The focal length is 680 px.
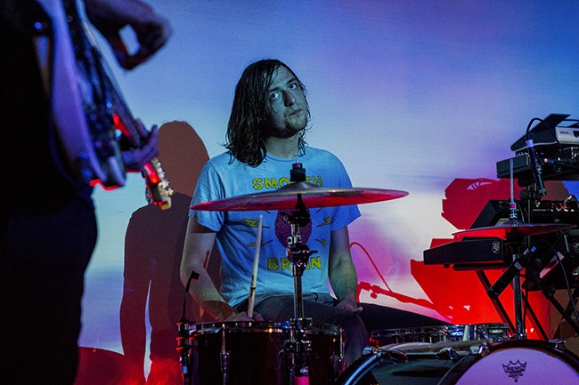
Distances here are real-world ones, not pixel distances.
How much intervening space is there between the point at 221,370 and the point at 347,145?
65.7 inches

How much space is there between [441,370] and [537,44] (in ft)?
8.67

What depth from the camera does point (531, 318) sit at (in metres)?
3.86

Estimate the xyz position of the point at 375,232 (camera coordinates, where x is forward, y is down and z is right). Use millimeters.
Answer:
(3562, 210, 450)

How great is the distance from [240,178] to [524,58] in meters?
2.00

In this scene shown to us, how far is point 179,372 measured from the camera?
3.14 meters

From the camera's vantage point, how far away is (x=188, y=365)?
7.26 ft

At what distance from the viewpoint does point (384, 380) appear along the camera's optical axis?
2.18m

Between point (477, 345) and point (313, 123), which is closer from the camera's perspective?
point (477, 345)

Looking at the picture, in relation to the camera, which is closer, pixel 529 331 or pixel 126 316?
pixel 126 316

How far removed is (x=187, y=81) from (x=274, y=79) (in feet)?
1.37

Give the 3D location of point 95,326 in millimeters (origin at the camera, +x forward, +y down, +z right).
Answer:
(2996, 592, -853)

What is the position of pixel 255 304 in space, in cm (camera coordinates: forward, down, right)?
(283, 47, -14)

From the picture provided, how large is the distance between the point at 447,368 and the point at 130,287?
1558 millimetres

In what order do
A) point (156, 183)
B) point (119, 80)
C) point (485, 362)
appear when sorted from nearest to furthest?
point (156, 183) < point (485, 362) < point (119, 80)

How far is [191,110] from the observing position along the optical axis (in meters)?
3.20

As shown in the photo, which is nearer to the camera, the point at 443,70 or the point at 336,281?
the point at 336,281

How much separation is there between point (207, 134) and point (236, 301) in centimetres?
82

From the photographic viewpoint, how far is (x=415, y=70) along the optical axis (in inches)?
148

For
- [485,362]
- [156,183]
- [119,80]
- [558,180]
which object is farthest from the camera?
[558,180]

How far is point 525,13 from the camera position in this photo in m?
4.08

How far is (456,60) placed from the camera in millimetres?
3881

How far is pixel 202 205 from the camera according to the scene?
2197 millimetres
